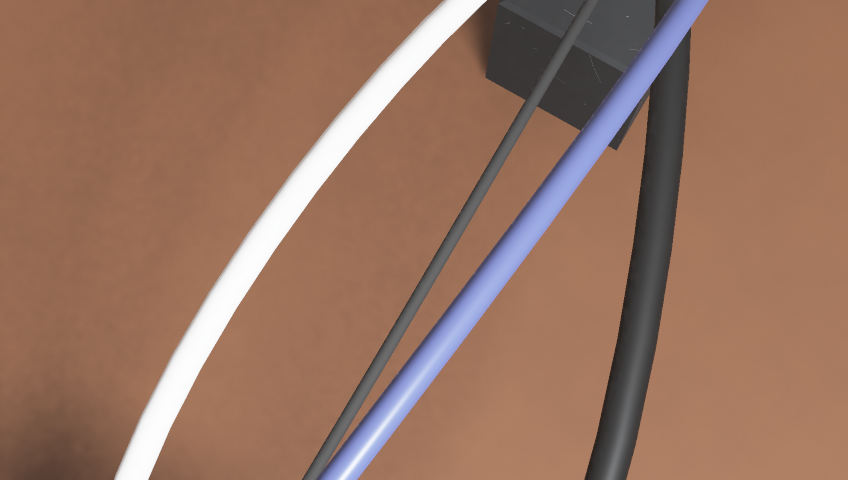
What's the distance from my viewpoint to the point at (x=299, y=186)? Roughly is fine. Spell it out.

Forty-one centimetres

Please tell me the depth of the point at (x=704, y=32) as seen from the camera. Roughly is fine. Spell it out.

Sixty-four centimetres

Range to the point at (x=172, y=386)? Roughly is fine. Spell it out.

Forty centimetres

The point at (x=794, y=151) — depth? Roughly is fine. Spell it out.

Sixty-two centimetres

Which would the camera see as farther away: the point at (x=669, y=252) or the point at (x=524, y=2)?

The point at (x=524, y=2)

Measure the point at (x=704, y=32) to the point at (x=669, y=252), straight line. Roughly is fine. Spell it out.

Twenty-six centimetres

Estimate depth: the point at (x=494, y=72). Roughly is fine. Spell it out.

Sixty-two centimetres

